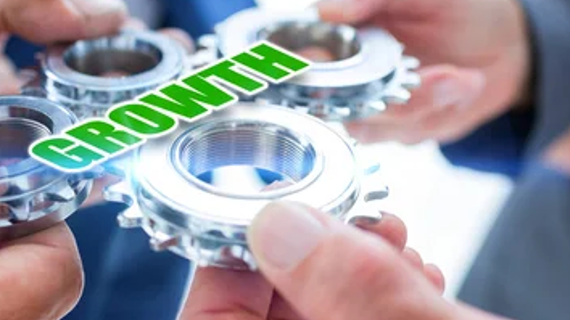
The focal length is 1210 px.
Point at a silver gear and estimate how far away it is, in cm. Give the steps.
Position in the image: (231, 213)
Opposite edges: (108, 200), (375, 164)
Size in the image = √((375 - 108)² + (200 - 164)²) = 269 px
Physical size ≈ 6.7 cm
Distance = focal length · physical size / size in the image = 1210 · 6.7 / 269 = 30.1 cm
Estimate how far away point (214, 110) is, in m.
0.322
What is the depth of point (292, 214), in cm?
26.8
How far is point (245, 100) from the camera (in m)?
0.332
